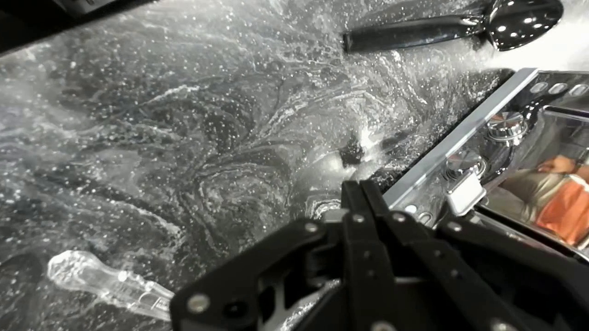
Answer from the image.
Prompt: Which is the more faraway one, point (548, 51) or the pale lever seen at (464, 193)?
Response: Point (548, 51)

